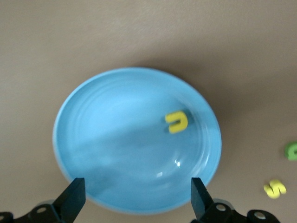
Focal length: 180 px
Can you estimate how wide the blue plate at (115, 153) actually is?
194 mm

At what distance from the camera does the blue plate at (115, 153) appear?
238 mm

